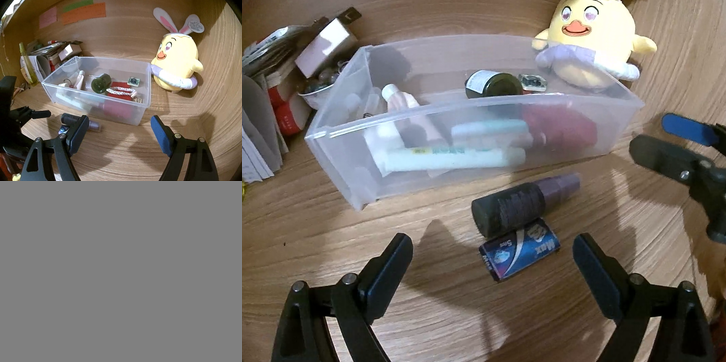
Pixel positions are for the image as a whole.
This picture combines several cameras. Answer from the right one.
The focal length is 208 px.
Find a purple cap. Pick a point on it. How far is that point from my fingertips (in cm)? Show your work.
Where the fingertips would meet: at (492, 232), depth ~ 13.1 cm
Purple cap: at (559, 187), depth ~ 14.4 cm
Ahead = object depth - fingertip depth = 14.4 - 13.1 = 1.3 cm
Right of the fingertips ~ 4.8 cm
Down from the fingertips ~ -2.8 cm
Total distance = sqrt(ahead**2 + right**2 + down**2) = sqrt(1.3**2 + 4.8**2 + (-2.8)**2) = 5.7 cm
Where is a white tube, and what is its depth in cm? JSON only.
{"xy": [453, 159], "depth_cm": 13.6}
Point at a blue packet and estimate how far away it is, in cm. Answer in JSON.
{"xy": [520, 254], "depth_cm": 12.4}
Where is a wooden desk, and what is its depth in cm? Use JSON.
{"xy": [459, 332], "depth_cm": 9.6}
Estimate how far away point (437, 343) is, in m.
0.089
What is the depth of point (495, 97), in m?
0.108
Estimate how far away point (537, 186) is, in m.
0.138
